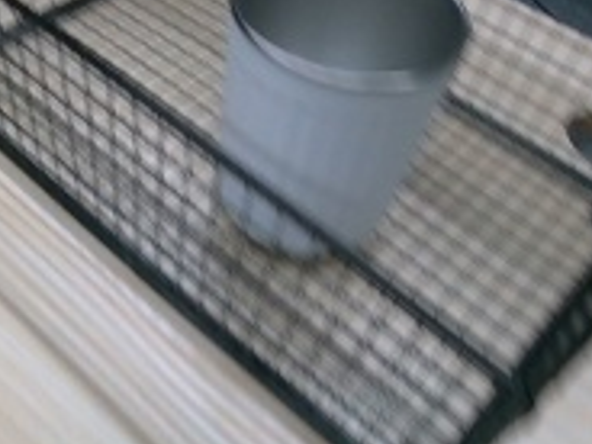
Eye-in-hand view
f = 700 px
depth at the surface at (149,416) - 25.9 centimeters.
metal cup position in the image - (336,91)
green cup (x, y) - No green cup in view.
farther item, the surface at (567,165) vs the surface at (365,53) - The surface at (567,165).
